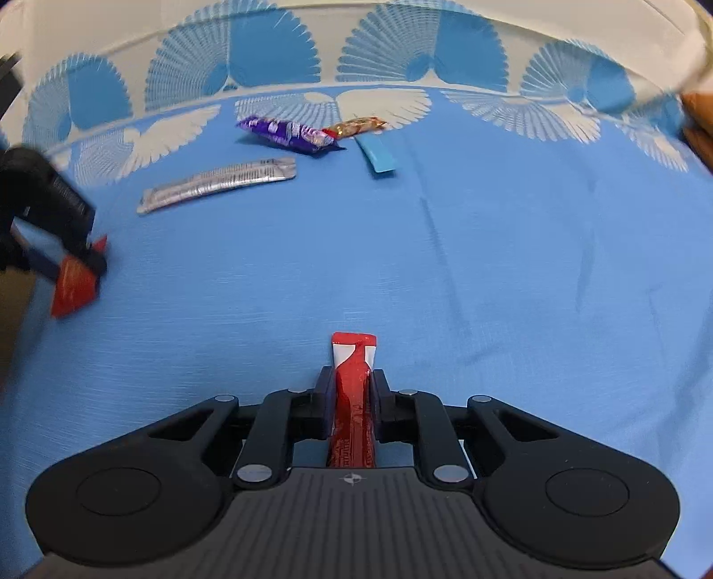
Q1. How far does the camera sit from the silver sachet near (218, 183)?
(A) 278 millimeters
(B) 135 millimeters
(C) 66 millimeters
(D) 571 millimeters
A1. A

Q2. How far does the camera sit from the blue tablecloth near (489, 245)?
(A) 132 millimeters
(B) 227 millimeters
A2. B

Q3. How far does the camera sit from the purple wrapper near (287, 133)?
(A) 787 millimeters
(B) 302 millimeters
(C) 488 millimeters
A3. B

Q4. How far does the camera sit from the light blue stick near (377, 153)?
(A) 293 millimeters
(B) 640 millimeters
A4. A

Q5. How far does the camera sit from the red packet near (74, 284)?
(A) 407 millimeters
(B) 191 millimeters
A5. B

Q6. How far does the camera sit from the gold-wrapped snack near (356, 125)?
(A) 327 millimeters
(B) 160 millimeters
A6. A

